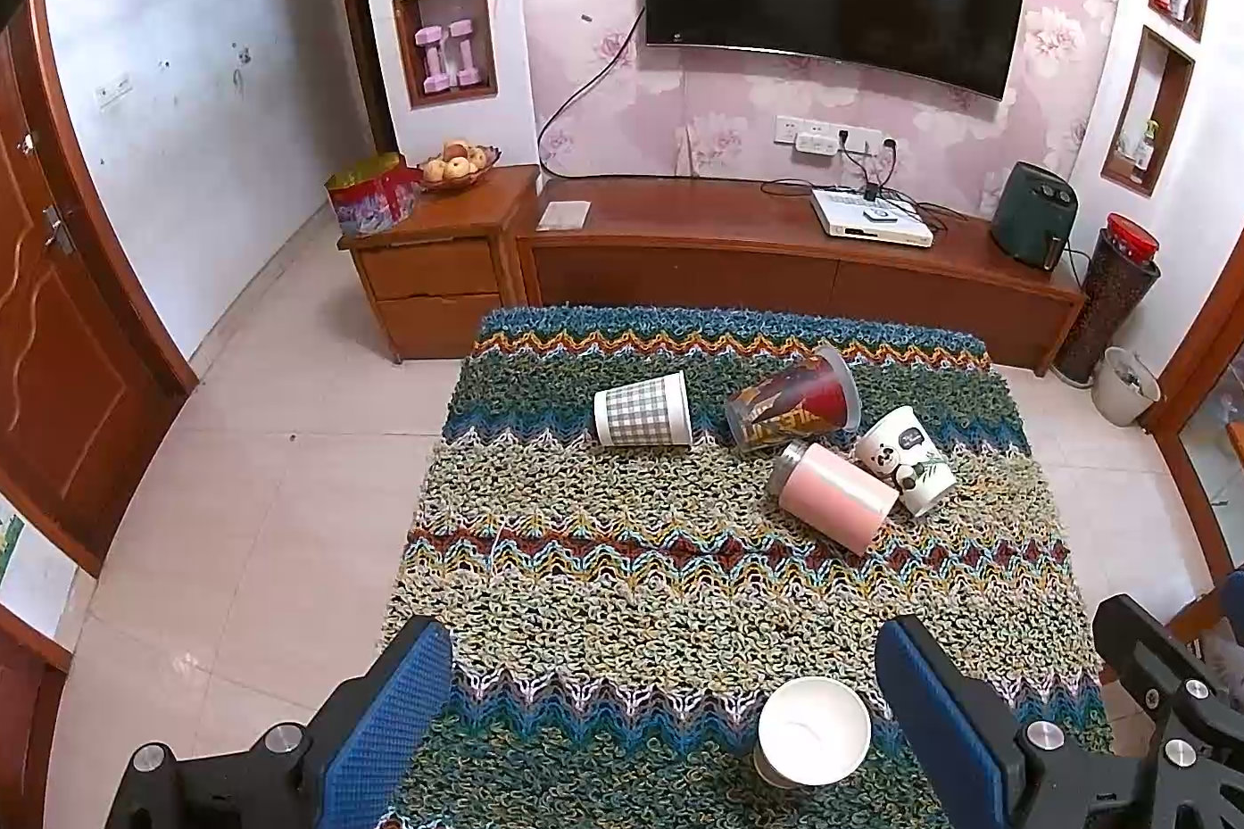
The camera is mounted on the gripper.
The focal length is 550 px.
Operator: Counting pixel rows from the top of the image, which of the white paper cup located at (814, 730) or the red-and-dark patterned cup located at (792, 400) has the lower row index?
A. the red-and-dark patterned cup
B. the white paper cup
Robot: A
Operator: Which side of the photo is the pink tumbler on, left or right?
A. left
B. right
Robot: B
Operator: Would turning the camera right swing it away from or toward the pink tumbler?
A. away from
B. toward
Robot: B
Operator: In top-left-origin pixel coordinates, is the y of the white paper cup located at (814, 730) minus the y of the red-and-dark patterned cup located at (792, 400) negative or positive?
A. positive
B. negative
Robot: A
Operator: If a sheet were pulled sideways across the picture so it covered the panda cup located at (905, 447) before the checked cup located at (643, 410), which side would it come from, left or right?
A. left
B. right
Robot: B
